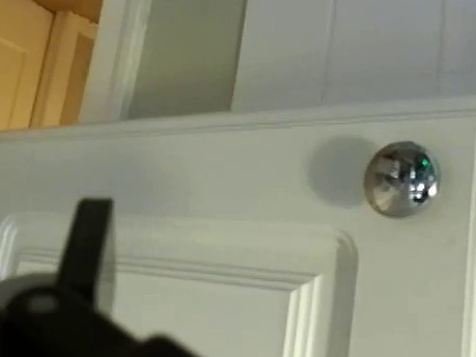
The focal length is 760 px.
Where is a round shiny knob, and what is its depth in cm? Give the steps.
Pixel: (402, 177)
Endpoints: (368, 203), (429, 157)
Size in the image = sqrt((429 - 368)^2 + (203 - 157)^2) = 76 px
Actual size: about 2.9 cm
Depth = focal length * actual size / size in the image = 760 * 2.9 / 76 = 29.0 cm
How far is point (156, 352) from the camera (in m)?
0.096
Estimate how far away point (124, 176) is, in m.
0.417
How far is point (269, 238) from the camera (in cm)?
33.8
